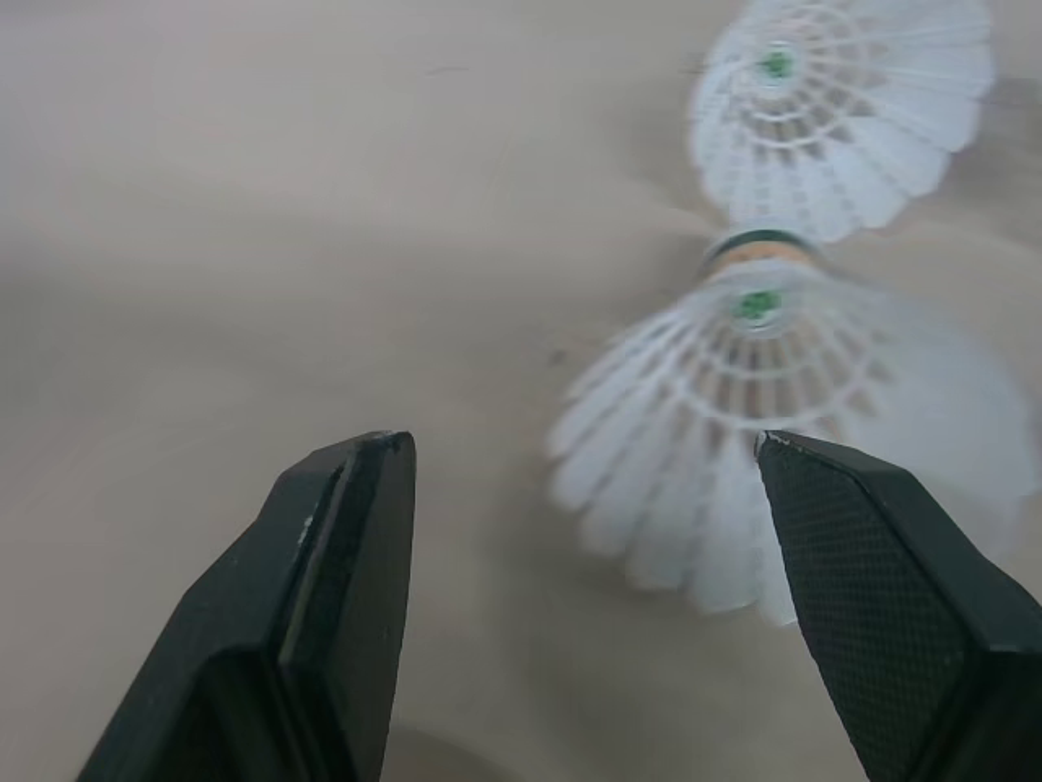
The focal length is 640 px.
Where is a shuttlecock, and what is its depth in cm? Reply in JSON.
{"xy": [834, 106], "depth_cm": 16.4}
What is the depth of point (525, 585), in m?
0.109
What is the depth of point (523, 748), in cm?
9.0
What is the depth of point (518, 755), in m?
0.090
